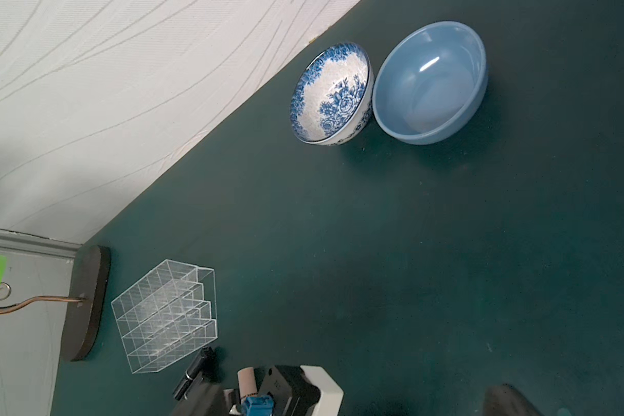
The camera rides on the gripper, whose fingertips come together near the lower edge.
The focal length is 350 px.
**Question:** Fingertips: closer than 57 cm to the plain blue bowl at (430, 84)? True or false?
**Answer:** true

**Question:** Sideways, where's the blue-and-white bowl at (331, 98) compared to the fingertips, in centimetres?
**Answer:** left by 2.3

**Question:** How far above or below the gripper's pointing line is the blue-and-white bowl at (331, 98) in the wrist camera image, in centimetres?
**Answer:** up by 0.7

